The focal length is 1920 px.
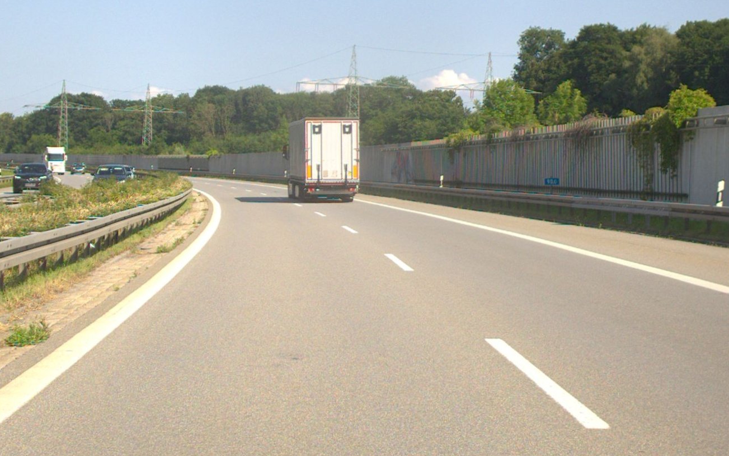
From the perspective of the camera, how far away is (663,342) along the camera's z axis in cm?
1695

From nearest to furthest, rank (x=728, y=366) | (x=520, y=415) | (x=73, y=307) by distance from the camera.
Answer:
(x=520, y=415)
(x=728, y=366)
(x=73, y=307)

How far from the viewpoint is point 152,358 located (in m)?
15.5

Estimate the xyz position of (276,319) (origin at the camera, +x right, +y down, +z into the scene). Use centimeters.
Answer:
(-89, 91, 1925)

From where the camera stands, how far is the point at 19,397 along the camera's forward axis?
1284 cm

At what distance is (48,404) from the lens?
12.4 meters

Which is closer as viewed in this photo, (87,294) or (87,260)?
(87,294)

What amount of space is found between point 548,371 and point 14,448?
17.0ft

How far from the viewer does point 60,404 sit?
1241 cm

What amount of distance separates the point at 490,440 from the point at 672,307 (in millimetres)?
10611

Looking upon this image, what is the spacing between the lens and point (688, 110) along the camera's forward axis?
50.2 meters

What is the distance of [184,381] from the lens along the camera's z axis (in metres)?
13.9

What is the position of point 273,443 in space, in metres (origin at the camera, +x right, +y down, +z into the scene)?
(-0.51, 1.19, 10.66)

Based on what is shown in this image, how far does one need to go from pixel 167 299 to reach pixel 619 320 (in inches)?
219

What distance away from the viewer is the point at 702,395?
510 inches

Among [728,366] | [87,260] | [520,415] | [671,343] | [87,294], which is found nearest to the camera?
[520,415]

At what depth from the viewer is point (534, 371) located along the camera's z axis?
47.5 ft

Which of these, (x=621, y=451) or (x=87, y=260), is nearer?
(x=621, y=451)

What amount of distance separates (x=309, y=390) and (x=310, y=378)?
0.73 m

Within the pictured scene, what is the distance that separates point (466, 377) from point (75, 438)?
3941mm

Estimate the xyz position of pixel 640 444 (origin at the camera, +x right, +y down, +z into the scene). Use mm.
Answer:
(1507, 1175, 10543)

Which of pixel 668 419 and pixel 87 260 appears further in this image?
pixel 87 260

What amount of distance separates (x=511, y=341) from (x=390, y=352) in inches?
56.3
